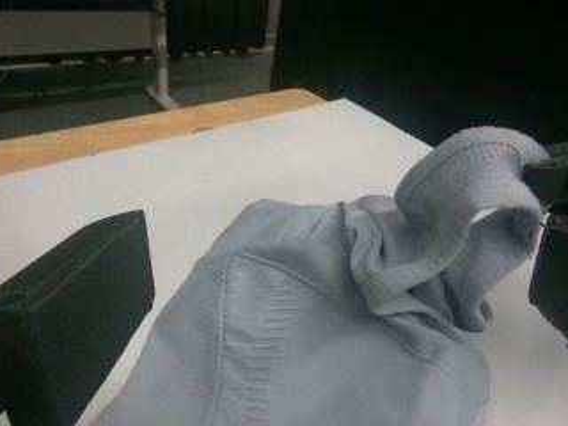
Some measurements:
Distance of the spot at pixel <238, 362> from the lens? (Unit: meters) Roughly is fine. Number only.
0.25
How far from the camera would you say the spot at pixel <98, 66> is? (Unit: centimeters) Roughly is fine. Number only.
201
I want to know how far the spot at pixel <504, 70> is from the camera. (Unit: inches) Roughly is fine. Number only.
28
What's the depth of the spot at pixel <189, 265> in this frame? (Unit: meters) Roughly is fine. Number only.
0.31
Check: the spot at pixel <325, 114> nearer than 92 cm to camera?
Yep
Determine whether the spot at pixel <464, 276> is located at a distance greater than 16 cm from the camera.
Yep
